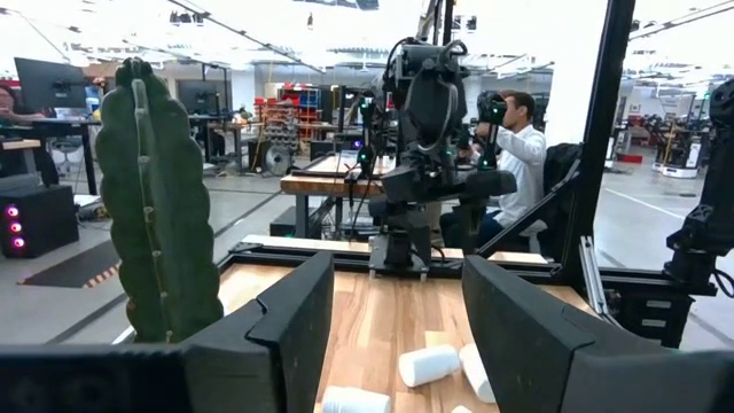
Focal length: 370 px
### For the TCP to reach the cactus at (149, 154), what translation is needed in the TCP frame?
Should be 6.2 inches to the left, 0.2 inches up and 5.8 inches forward.

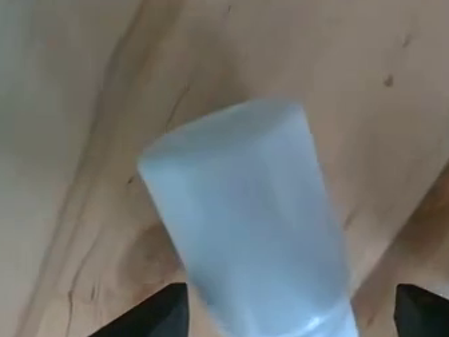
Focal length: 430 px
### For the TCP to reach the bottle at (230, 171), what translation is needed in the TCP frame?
Should be 0.6 inches to the left, 1.4 inches up and 0.5 inches back.

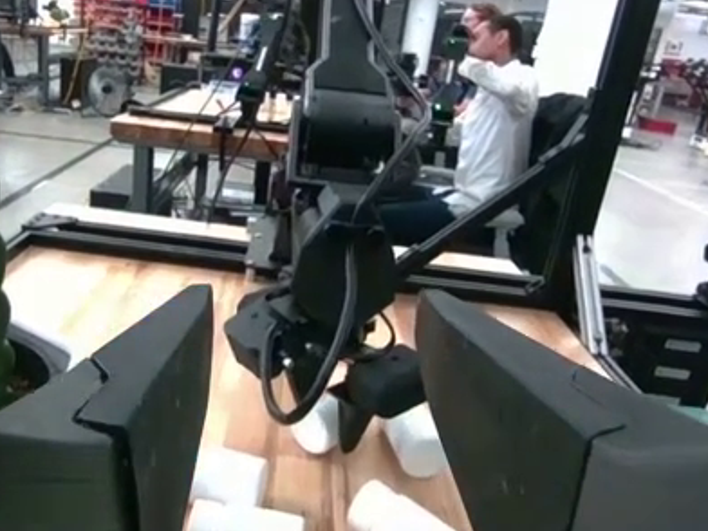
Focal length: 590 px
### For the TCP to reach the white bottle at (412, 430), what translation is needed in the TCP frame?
Should be 4.0 inches to the right, 10.2 inches down and 11.0 inches forward.

